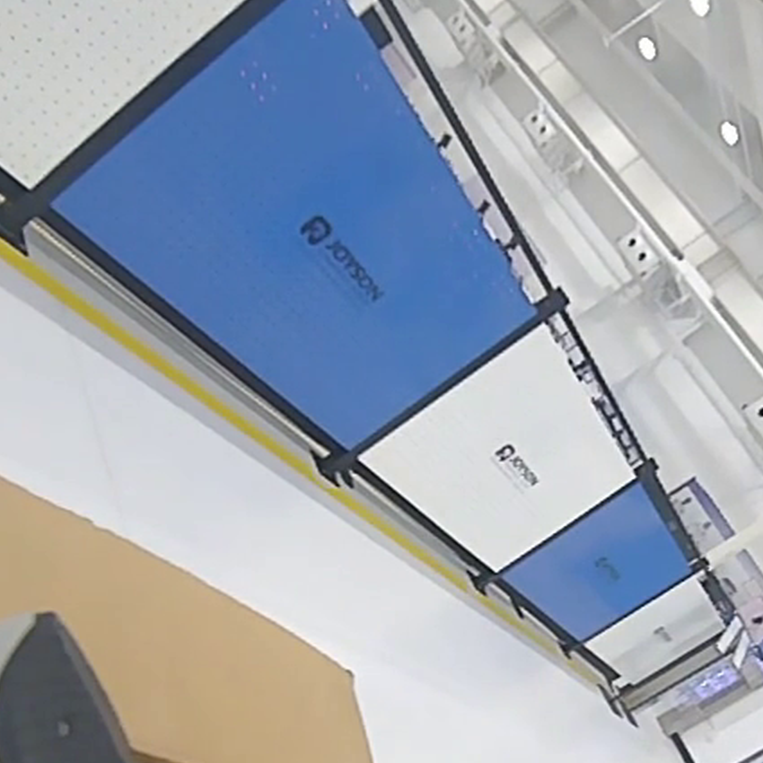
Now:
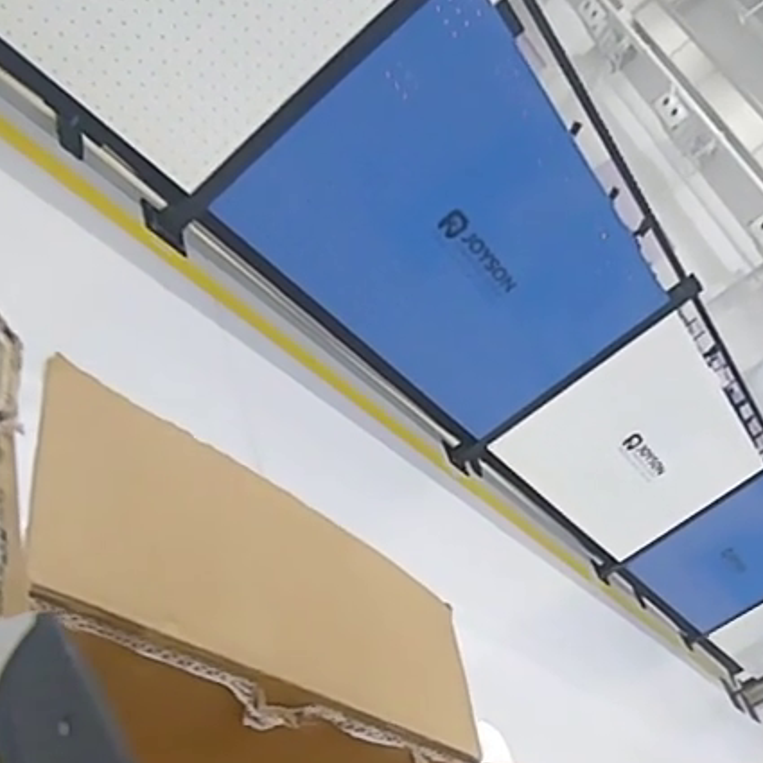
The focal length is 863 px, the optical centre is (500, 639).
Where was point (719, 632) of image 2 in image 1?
[595, 640]
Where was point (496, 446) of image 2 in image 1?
[367, 456]
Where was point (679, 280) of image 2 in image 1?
[546, 294]
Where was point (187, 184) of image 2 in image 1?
[27, 178]
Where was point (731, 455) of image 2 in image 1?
[602, 465]
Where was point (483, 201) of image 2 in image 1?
[347, 209]
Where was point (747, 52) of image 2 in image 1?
[612, 75]
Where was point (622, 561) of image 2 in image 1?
[497, 571]
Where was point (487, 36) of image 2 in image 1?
[347, 42]
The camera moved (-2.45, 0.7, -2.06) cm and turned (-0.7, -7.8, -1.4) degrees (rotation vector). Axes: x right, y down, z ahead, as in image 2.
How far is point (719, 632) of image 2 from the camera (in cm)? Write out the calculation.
Match in image 1: (595, 640)
Lens distortion: small
With the camera's turn undone = (595, 640) rotated by (0.7, 7.8, 1.4) degrees = (717, 633)
Disparity in x = 717 - 719 = -2 px, too small to triangulate
Estimated depth ≈ 486.3 cm
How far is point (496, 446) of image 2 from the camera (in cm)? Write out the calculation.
Match in image 1: (367, 456)
Lens distortion: small
With the camera's turn undone = (367, 456) rotated by (0.7, 7.8, 1.4) degrees = (490, 445)
Disparity in x = 490 - 496 = -6 px, too small to triangulate
Estimated depth ≈ 322.3 cm
